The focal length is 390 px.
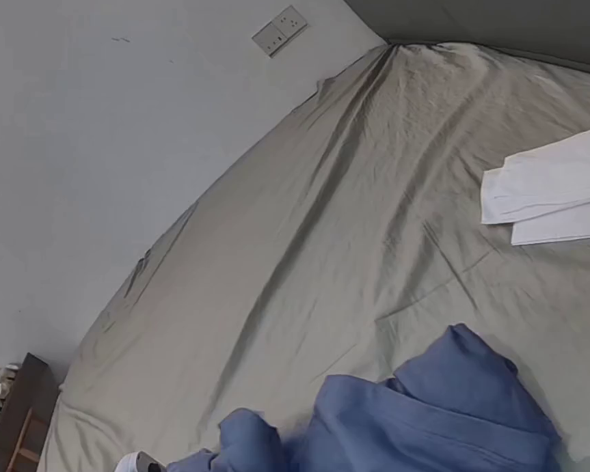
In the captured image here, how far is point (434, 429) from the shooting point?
17.9 cm

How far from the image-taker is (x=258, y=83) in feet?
4.520

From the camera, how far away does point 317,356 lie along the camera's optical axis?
1.227 ft

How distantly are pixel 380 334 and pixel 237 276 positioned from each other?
402mm

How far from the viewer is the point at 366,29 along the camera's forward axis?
1.296 metres

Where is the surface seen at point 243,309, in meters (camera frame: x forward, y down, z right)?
(0.574, 0.108, -0.078)

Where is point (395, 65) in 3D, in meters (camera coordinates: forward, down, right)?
(0.918, -0.441, 0.234)

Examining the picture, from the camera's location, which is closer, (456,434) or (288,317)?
(456,434)

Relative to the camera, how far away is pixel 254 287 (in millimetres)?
598

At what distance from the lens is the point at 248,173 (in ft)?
3.874

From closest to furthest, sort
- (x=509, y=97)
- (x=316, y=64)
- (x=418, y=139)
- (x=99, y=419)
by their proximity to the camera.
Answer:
(x=509, y=97) < (x=418, y=139) < (x=99, y=419) < (x=316, y=64)

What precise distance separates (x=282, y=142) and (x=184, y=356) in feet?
2.319

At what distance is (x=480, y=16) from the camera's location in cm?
51.3

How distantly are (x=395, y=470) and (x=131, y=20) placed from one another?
153.4 cm

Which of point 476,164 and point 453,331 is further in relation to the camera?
point 476,164

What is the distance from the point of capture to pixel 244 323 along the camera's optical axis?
53.8 cm

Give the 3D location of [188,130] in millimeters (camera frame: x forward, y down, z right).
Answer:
(1438, -408, -403)

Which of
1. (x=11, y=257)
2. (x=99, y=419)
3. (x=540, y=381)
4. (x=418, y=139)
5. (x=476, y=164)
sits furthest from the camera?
(x=11, y=257)

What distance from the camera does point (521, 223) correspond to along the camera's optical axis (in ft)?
0.959

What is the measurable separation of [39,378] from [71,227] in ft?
3.117

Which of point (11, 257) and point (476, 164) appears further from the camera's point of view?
point (11, 257)

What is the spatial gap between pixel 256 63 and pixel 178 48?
28.1cm

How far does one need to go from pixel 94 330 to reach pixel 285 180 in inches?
52.43
